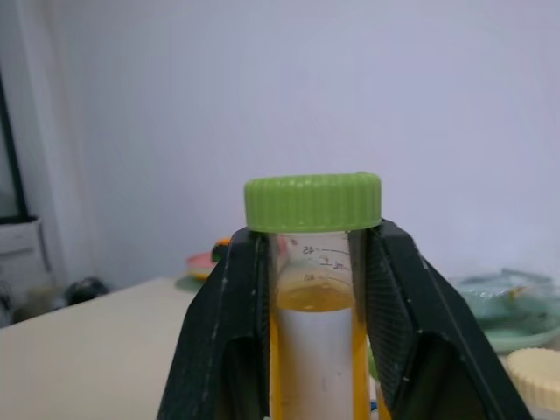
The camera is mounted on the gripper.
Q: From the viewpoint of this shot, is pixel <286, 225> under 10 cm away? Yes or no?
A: Yes.
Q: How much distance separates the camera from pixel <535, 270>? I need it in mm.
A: About 492 mm.
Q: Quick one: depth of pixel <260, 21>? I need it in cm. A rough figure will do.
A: About 75 cm.
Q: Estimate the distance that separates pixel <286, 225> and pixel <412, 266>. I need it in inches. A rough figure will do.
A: About 1 in.
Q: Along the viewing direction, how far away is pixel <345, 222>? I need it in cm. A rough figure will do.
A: About 7 cm.
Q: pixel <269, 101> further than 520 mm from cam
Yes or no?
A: Yes.
